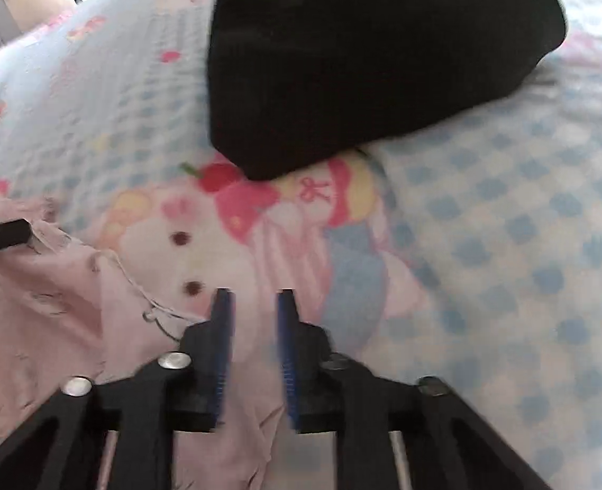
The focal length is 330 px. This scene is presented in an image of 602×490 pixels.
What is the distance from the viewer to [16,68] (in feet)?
1.771

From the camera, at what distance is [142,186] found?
247mm

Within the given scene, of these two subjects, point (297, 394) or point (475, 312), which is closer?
point (297, 394)

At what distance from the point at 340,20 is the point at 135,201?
0.212 meters

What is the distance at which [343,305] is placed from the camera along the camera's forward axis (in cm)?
18.1

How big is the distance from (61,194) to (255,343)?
25.2cm

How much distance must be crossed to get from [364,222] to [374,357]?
8.6 cm

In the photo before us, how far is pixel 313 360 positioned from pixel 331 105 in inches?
6.85

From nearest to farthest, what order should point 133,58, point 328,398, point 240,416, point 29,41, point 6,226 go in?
point 328,398, point 240,416, point 6,226, point 133,58, point 29,41

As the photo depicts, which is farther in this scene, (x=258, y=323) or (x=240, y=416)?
(x=258, y=323)

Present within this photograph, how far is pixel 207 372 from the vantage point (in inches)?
3.12

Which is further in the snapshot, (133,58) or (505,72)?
(133,58)

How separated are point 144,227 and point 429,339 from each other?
20.8 centimetres

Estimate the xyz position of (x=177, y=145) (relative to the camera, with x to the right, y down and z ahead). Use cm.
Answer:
(-11.0, -9.0, 26.8)

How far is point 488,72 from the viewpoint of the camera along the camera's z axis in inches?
7.40

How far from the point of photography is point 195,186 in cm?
23.9

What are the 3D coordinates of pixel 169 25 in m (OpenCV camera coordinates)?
(-0.216, -0.378, 0.432)

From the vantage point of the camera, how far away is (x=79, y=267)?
0.547 ft

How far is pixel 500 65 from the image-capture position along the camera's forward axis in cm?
18.5

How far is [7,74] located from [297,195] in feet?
3.155

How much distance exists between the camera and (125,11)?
0.549 metres

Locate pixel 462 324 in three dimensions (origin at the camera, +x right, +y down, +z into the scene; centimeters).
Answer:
(8.5, 4.2, 15.2)

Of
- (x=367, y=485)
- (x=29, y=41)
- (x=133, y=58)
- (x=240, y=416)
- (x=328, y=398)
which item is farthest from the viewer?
(x=29, y=41)
